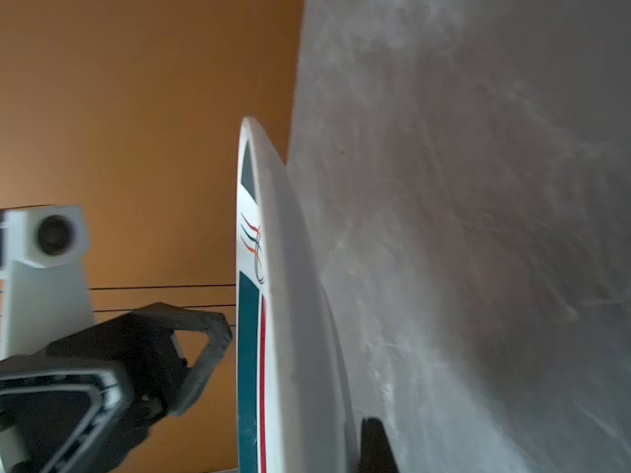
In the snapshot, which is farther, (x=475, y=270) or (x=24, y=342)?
(x=24, y=342)

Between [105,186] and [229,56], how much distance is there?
22.7 centimetres

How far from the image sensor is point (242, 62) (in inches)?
20.35

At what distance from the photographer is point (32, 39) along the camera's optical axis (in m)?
0.468

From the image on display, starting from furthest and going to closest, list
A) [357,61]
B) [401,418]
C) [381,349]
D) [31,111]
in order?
[31,111] → [357,61] → [381,349] → [401,418]

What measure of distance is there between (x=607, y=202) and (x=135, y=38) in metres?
0.522

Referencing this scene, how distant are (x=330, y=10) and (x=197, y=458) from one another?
732 mm

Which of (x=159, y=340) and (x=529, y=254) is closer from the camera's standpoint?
(x=529, y=254)

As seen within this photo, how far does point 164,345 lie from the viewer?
0.249 m

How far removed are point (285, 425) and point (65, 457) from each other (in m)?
0.166

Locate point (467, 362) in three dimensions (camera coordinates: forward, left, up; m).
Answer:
(0.191, -0.073, -0.055)

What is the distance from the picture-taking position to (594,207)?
0.129m

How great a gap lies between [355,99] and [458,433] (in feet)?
0.758

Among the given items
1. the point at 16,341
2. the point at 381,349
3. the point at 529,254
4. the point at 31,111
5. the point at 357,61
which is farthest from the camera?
the point at 31,111

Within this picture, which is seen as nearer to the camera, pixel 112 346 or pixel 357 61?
pixel 112 346

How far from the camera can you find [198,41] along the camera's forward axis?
502mm

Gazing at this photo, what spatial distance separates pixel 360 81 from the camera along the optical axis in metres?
0.309

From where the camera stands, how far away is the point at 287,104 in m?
0.543

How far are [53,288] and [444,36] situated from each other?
9.89 inches

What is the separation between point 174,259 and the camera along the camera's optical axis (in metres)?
0.604

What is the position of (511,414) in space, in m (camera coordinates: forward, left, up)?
(0.165, -0.081, -0.068)

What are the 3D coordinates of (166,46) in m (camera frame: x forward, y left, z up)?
(0.497, 0.181, 0.219)

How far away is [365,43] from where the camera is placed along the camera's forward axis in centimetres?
30.0
